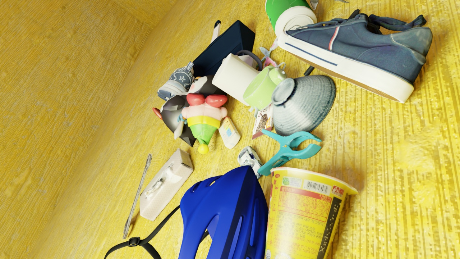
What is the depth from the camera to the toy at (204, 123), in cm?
77.4
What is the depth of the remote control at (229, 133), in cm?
76.0
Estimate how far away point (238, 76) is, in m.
0.71
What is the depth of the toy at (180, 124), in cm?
86.6
